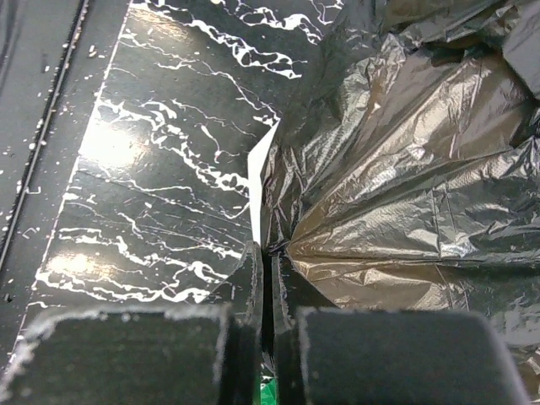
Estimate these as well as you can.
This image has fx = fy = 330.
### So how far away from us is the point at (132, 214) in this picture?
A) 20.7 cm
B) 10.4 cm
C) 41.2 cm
C

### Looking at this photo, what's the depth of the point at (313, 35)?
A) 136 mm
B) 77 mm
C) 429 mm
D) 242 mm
C

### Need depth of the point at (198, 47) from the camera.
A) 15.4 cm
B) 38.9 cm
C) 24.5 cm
B

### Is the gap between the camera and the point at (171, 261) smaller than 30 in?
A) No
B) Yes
B

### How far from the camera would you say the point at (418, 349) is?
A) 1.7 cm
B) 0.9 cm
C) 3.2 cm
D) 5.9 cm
C

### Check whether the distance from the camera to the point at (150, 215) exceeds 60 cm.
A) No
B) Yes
A

